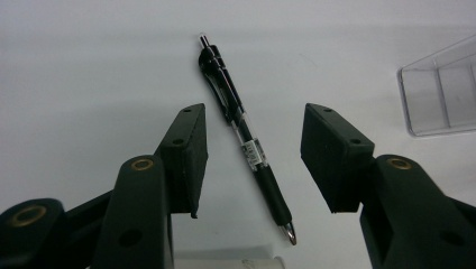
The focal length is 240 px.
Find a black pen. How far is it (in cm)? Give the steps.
Location: (247, 139)
Endpoints: (199, 38), (292, 244)
Apparent span = √((292 - 199)² + (244 - 38)²) = 226 px
Actual span ≈ 15.0 cm
Depth = focal length × actual span / apparent span = 240 × 15.0 / 226 = 15.9 cm
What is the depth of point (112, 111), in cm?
14.7
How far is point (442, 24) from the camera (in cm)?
22.5
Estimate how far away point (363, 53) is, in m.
0.20
